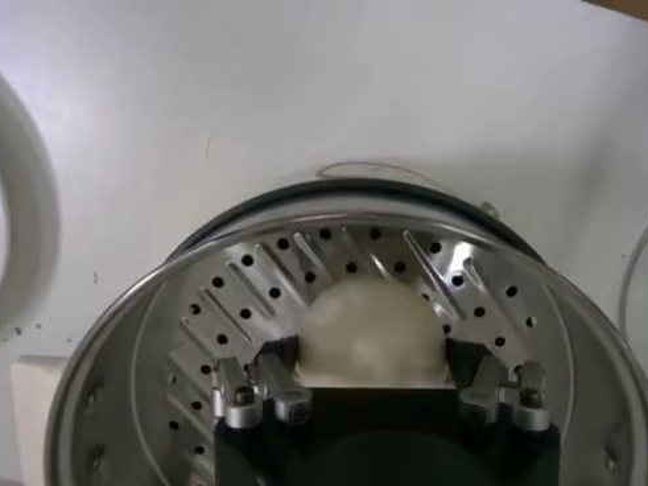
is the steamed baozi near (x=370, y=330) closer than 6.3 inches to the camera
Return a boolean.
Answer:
false
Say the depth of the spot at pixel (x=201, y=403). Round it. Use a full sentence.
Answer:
In camera coordinates, the spot at pixel (x=201, y=403) has a depth of 11 inches.
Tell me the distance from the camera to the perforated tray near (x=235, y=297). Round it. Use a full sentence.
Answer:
From the viewpoint of this photo, the perforated tray near (x=235, y=297) is 10 inches away.
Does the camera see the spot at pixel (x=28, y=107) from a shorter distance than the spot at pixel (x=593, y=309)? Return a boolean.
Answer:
false
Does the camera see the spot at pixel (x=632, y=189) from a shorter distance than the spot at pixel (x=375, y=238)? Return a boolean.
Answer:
false
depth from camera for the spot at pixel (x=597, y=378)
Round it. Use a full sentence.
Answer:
The z-distance from the camera to the spot at pixel (x=597, y=378) is 9 inches.
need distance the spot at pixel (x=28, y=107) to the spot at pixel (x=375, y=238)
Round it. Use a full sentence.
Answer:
In the real scene, the spot at pixel (x=28, y=107) and the spot at pixel (x=375, y=238) are separated by 13 inches, point to point.
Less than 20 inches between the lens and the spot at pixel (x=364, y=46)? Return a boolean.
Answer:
true
